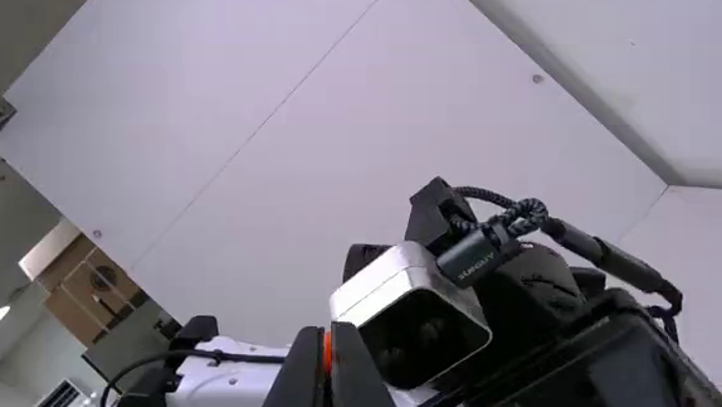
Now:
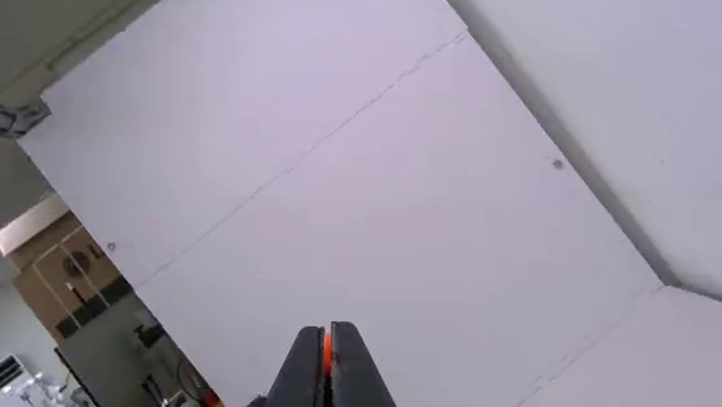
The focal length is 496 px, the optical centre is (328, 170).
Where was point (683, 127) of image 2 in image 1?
[649, 2]
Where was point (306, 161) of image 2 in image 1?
[275, 117]
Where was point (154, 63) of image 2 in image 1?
[108, 44]
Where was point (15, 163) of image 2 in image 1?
[31, 191]
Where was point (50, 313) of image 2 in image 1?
[86, 329]
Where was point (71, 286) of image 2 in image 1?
[97, 298]
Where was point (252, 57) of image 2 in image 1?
[204, 21]
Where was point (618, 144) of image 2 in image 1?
[591, 41]
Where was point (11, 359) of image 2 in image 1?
[66, 384]
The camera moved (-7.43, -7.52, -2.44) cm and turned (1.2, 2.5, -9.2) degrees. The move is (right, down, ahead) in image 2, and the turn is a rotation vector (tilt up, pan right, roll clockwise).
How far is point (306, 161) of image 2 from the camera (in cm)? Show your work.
In image 1: (275, 117)
Lens distortion: small
Corrected for the turn = (275, 117) rotated by (-1.2, -2.5, 9.2) degrees = (262, 118)
Parallax in x = 262 - 306 = -44 px
Pixels from centre = 262 - 328 = -66 px
Depth = (focal length × move right - pixels from centre × move ahead) / parallax = (496 × (-7.43) - (-66) × (-2.44)) / (-44) = (-3685.28 - 161.04) / (-44) = -3846.32 / (-44) = 87.4 cm
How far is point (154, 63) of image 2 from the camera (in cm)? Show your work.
In image 1: (108, 44)
Lens distortion: small
Corrected for the turn = (108, 44) rotated by (-1.2, -2.5, 9.2) degrees = (106, 17)
Parallax in x = 106 - 154 = -48 px
Pixels from centre = 106 - 328 = -222 px
Depth = (focal length × move right - pixels from centre × move ahead) / parallax = (496 × (-7.43) - (-222) × (-2.44)) / (-48) = (-3685.28 - 541.68) / (-48) = -4226.96 / (-48) = 88.1 cm
